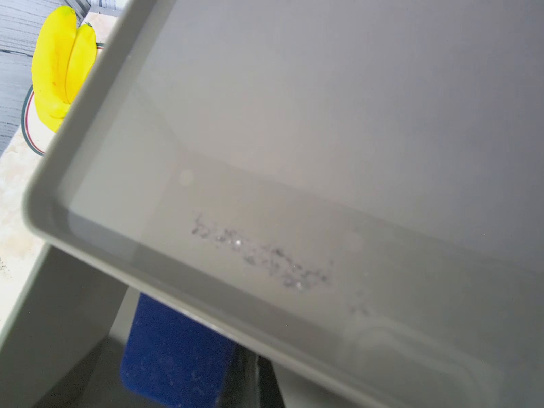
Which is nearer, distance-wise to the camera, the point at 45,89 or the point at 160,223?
the point at 160,223

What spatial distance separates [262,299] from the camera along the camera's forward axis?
2.43 inches

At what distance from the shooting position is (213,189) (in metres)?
0.07

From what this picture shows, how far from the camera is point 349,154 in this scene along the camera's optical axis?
71 millimetres

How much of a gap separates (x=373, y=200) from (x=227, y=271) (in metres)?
0.04

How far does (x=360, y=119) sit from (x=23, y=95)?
1.986ft

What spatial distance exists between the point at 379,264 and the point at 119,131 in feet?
0.31

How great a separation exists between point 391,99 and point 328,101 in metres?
0.02

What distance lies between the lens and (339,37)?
8.2 cm

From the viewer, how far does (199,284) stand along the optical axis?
0.210ft

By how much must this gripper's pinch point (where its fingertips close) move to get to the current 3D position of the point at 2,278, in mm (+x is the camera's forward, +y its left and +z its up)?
(203, 392, -47)

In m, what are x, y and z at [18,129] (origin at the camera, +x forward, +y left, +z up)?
(0.366, 0.448, 0.124)

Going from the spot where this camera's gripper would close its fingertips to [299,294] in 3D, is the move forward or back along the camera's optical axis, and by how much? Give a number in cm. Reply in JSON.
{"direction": "back", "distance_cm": 3.0}

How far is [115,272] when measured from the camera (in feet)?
0.21

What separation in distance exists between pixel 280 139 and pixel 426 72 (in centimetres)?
4.7

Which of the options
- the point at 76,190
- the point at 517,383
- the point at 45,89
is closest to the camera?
the point at 517,383

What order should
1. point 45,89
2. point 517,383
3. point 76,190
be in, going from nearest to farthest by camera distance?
point 517,383 < point 76,190 < point 45,89

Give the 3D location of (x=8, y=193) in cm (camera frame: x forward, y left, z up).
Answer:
(33.3, 43.3, 1.7)

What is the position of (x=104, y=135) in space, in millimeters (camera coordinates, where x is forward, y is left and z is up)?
(80, 62, 24)

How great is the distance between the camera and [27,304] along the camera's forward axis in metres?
0.07

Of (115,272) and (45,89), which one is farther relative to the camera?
(45,89)

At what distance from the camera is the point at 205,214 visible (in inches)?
2.73

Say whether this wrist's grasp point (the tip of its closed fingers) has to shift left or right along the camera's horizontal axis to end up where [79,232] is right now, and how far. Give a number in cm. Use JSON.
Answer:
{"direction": "left", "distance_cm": 5.7}

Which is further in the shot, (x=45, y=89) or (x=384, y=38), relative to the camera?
(x=45, y=89)

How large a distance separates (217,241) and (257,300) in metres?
0.02

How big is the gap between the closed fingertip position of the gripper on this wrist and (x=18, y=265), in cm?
42.3

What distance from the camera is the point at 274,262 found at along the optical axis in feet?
0.21
